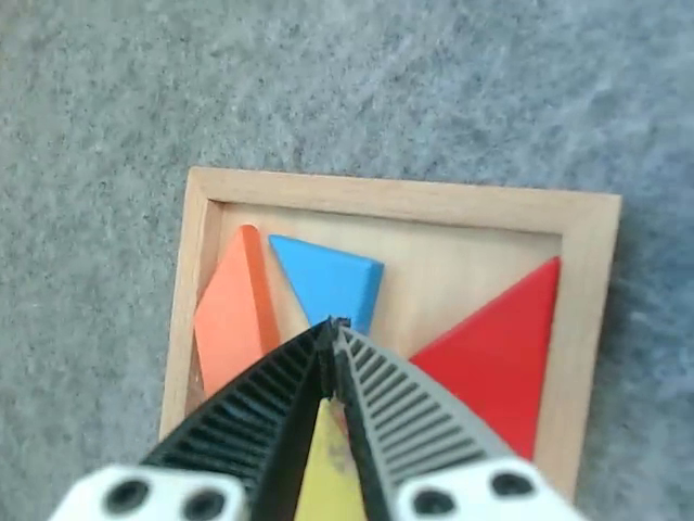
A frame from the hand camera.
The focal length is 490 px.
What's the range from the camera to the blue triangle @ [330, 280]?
13.1 cm
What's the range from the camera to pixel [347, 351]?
11.0 cm
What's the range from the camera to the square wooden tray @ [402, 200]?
12.7 cm
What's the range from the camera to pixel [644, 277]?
10.6 cm
